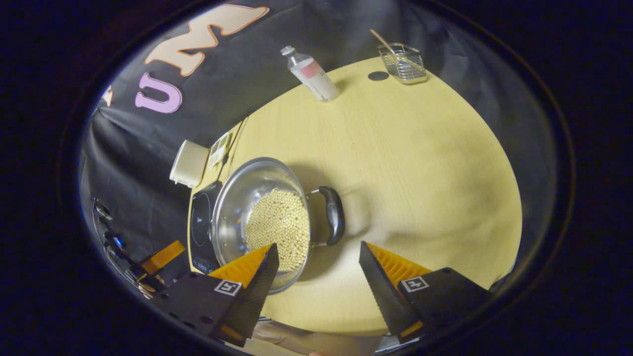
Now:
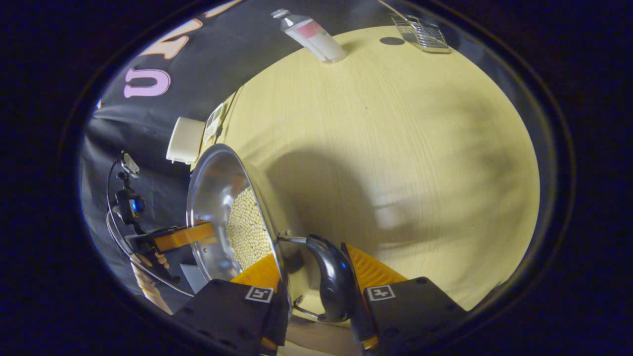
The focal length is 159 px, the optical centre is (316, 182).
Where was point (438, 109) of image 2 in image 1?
[414, 140]
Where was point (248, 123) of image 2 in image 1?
[253, 154]
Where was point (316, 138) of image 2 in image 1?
[313, 170]
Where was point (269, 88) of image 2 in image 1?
[273, 123]
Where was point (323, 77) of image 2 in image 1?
[319, 116]
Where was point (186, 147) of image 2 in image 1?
[190, 170]
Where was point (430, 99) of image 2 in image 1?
[408, 132]
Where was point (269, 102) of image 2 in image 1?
[273, 136]
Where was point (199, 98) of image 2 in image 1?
[206, 124]
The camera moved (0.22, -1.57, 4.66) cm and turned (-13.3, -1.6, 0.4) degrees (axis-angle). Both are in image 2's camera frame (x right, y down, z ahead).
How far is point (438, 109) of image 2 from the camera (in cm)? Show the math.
In image 1: (414, 140)
Lens distortion: too large to triangulate
Depth by eye ~ 14.2 cm
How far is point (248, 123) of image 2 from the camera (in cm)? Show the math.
In image 1: (253, 154)
Lens distortion: too large to triangulate
Depth by eye ~ 36.4 cm
